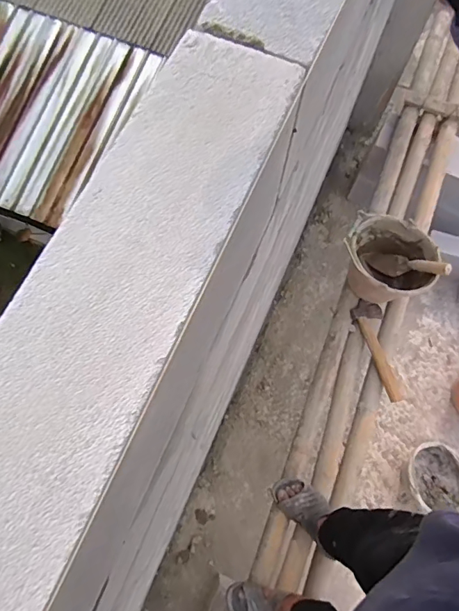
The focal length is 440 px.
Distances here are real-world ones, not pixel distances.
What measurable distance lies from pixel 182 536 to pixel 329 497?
70.8cm

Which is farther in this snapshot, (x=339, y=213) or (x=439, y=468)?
(x=339, y=213)

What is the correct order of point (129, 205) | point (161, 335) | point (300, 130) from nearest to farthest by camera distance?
point (161, 335) → point (129, 205) → point (300, 130)

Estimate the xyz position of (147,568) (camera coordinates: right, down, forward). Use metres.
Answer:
(-0.303, 0.971, 1.635)

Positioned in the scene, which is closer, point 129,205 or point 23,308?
point 23,308

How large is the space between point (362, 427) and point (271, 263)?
915 mm

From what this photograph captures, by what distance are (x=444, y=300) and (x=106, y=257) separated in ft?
7.082

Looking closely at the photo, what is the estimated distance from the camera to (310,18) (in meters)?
0.353

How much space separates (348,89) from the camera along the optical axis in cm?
219.7

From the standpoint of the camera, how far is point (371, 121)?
2.349m

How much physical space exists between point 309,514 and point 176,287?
122.9cm

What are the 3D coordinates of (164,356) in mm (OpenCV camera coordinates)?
(-37, 29, 251)

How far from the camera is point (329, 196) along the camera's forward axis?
235.9 cm

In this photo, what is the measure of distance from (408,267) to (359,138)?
4.089 feet

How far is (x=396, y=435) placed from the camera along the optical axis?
1.919m

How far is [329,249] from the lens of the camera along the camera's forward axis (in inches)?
86.91

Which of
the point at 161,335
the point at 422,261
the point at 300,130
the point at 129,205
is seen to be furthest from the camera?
the point at 300,130

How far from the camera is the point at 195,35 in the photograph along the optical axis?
1.117ft

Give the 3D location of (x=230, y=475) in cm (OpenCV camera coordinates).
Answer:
(0.4, 70.7, 183.9)

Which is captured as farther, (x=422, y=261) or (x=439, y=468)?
(x=439, y=468)

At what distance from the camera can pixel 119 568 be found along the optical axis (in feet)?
5.035

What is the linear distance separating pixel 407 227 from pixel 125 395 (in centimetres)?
142.2

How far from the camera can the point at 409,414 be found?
1.945 m
